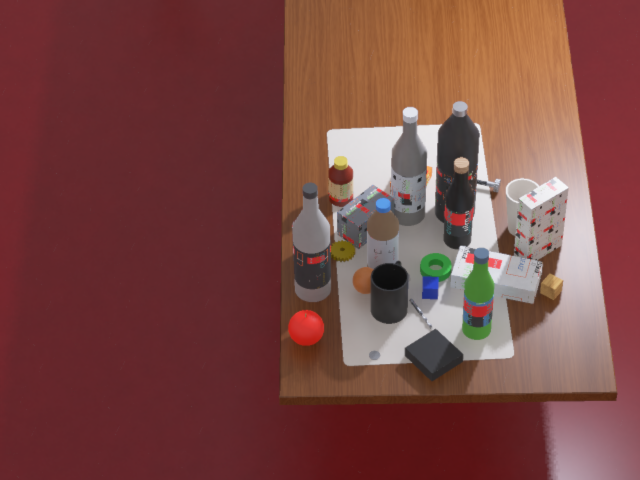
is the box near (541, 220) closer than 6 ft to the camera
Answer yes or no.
No
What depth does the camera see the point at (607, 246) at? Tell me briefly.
16.1 ft, roughly.
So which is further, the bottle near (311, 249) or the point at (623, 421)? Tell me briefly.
Farther: the point at (623, 421)
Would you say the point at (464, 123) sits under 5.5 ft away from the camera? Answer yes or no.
No
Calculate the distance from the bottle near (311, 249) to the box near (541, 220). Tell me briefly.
That's roughly 1.6 ft.
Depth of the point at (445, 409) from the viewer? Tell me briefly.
Around 15.0 ft.
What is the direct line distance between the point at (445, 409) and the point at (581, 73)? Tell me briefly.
Straight line: 4.1 ft.
